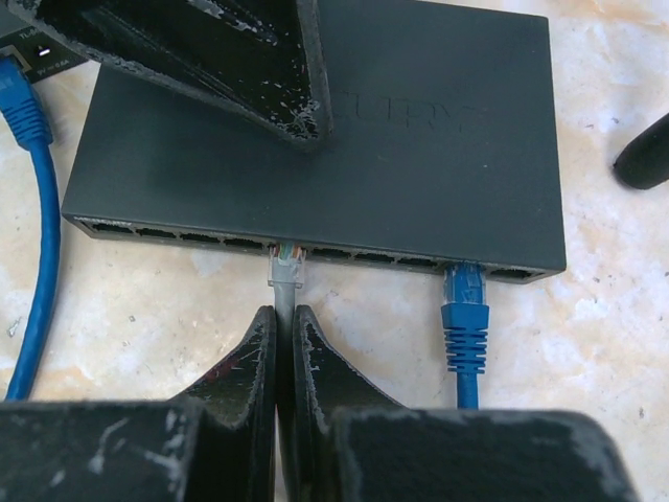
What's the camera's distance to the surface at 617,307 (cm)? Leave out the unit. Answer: 17.5
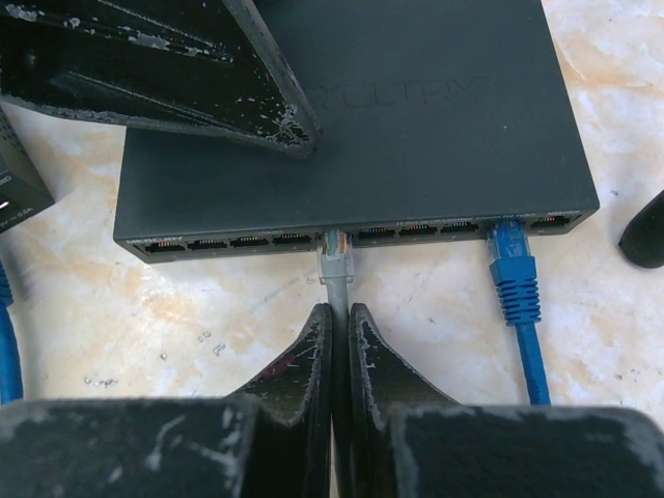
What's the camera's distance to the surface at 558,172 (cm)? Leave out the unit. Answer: 14.3
